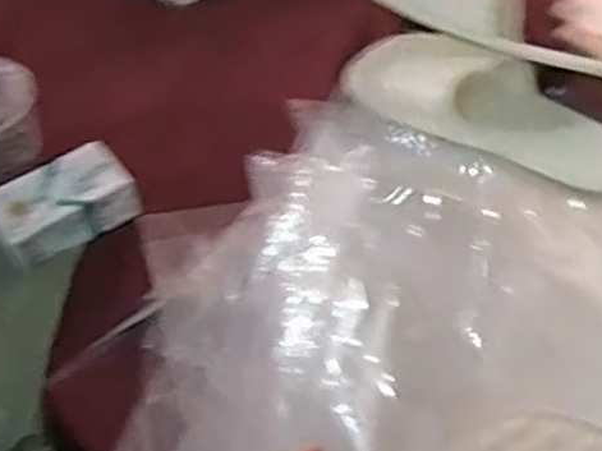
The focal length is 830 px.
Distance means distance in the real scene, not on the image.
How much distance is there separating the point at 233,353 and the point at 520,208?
0.777 ft

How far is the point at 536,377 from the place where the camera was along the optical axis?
1.733 feet

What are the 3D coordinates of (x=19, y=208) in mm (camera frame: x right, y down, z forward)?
(-223, -13, 658)

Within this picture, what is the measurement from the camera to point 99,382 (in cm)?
59.3

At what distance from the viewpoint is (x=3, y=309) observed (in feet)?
2.270

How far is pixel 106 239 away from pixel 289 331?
0.200m

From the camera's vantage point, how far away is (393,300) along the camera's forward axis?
59.3 centimetres

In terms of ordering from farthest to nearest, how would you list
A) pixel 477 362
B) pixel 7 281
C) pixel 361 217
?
pixel 7 281 → pixel 361 217 → pixel 477 362

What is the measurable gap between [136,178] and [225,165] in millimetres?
76

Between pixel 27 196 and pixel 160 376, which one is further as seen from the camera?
pixel 27 196

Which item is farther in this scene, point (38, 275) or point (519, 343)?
point (38, 275)

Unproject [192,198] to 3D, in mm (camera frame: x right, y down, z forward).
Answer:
(-90, -22, 687)

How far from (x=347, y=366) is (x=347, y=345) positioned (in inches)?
0.57

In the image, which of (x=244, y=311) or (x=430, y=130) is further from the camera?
(x=430, y=130)

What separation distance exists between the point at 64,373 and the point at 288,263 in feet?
0.591

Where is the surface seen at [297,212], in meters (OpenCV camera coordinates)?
(-0.003, -0.010, 0.639)

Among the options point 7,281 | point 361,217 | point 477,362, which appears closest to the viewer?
point 477,362

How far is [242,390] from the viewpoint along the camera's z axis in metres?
0.549

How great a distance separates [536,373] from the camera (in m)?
0.530

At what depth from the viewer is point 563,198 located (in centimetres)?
64.5

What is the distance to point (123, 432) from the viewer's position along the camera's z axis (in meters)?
0.569

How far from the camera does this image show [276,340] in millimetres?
560

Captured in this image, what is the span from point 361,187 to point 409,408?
182 millimetres
